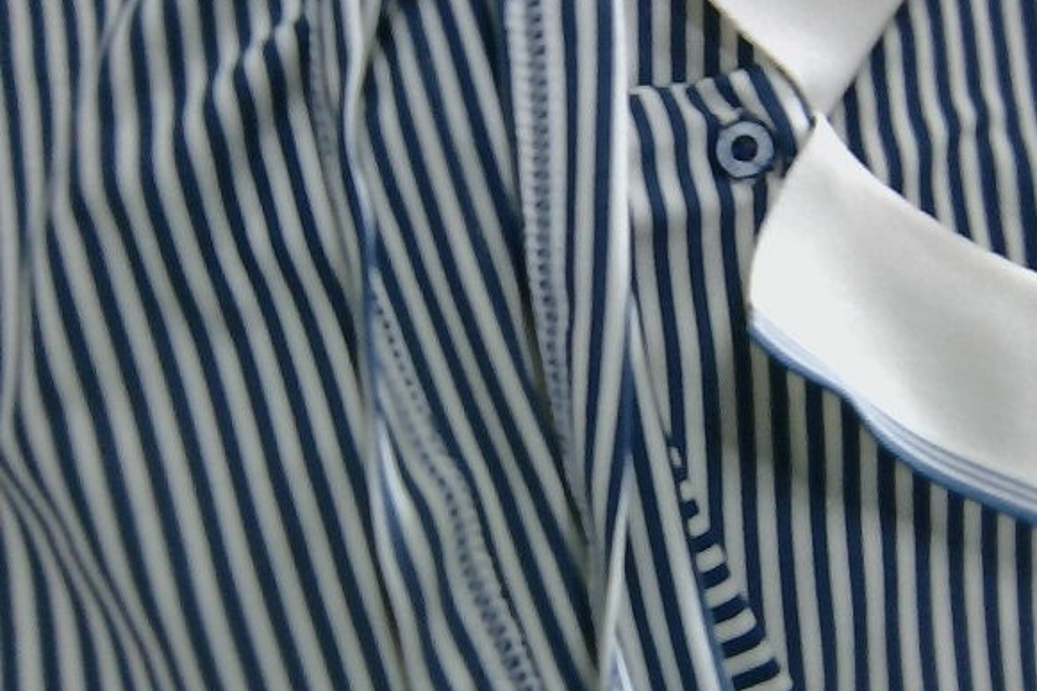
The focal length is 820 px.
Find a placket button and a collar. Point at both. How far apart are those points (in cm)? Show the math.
Placket button: pixel (743, 147), depth: about 14.6 cm
Collar: pixel (930, 316), depth: about 14.4 cm
Offset in the image plane: about 4.4 cm
Depth offset = 14.6 - 14.4 = 0.2 cm
Straight-line distance = sqrt(offset in the image plane^2 + depth offset^2) = sqrt(4.4^2 + 0.2^2) = 4.4 cm
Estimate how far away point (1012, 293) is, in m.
0.143
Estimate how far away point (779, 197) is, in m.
0.144
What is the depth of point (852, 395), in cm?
14.0
